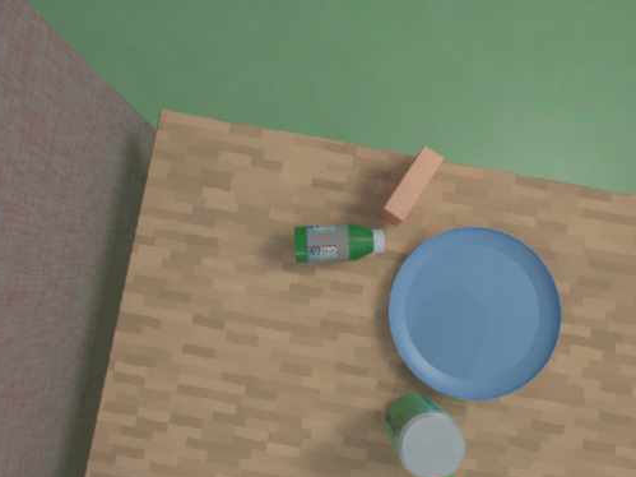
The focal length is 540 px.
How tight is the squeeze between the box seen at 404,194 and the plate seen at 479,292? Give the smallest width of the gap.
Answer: 38 mm
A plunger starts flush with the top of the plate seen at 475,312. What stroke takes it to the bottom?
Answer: 14 mm
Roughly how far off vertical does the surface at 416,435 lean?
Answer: 90°
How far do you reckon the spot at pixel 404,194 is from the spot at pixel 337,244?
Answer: 101 mm
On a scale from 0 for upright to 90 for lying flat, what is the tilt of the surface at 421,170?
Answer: 90°
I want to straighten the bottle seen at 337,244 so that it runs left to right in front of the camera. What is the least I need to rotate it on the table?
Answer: 3°
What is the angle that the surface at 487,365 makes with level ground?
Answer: 0°
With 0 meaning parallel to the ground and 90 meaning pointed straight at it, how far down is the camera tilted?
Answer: 85°
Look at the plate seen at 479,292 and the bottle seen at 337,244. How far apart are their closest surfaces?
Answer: 30 mm
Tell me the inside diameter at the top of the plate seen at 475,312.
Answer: 217 mm
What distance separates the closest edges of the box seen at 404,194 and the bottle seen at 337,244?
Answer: 16 mm
